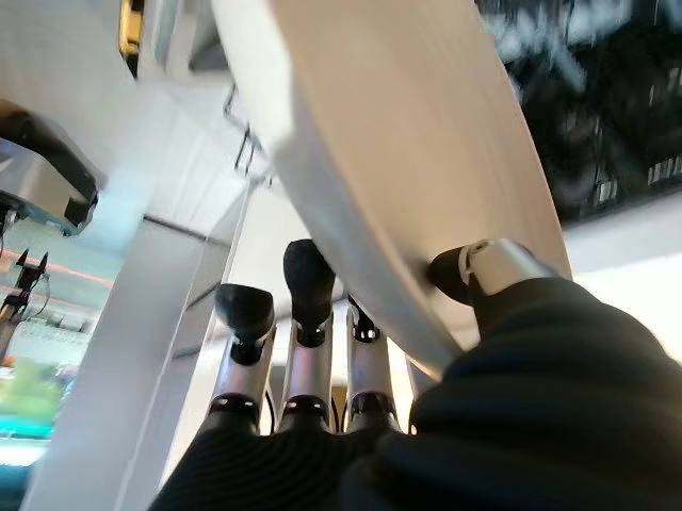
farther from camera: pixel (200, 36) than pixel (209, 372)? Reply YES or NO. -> NO
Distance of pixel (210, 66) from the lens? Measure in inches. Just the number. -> 18.1
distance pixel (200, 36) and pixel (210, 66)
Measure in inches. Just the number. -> 1.6
